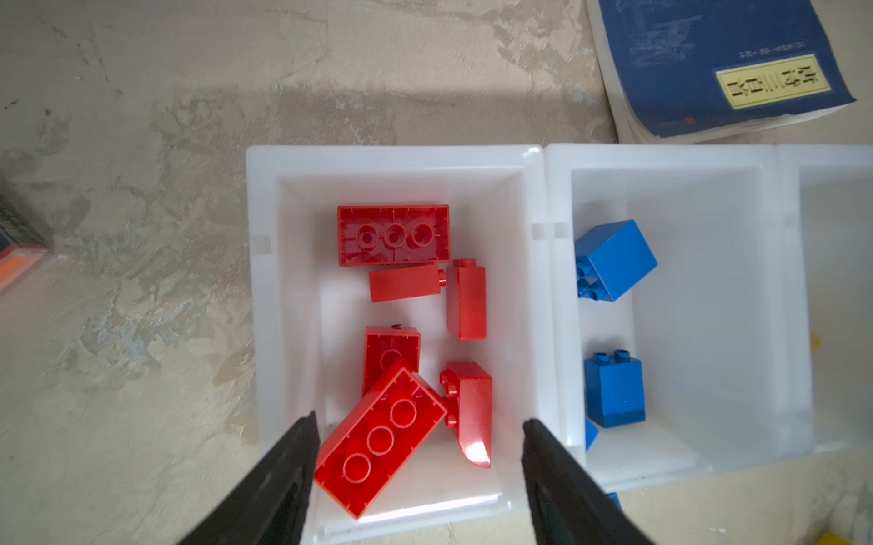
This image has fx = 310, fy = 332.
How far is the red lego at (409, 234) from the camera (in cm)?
17.9
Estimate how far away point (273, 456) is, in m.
0.08
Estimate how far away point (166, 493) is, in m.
0.18
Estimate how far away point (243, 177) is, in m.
0.19
